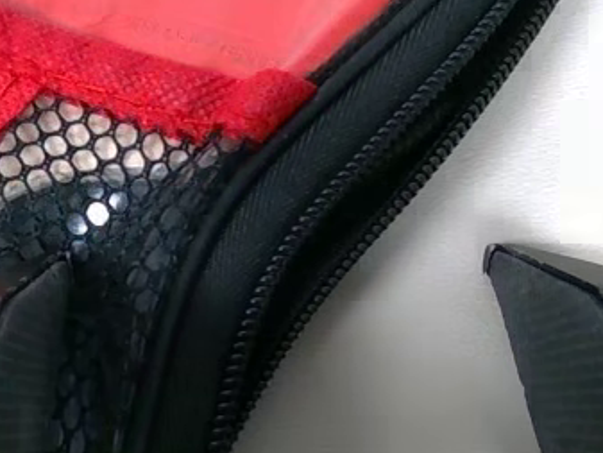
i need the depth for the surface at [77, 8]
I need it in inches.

~4.2 in

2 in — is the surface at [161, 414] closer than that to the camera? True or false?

false

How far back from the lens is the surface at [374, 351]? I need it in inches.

~4.3 in

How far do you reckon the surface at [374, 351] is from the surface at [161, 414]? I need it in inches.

~1.4 in

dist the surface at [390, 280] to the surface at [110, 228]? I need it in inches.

~1.7 in

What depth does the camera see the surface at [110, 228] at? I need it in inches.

~3.8 in

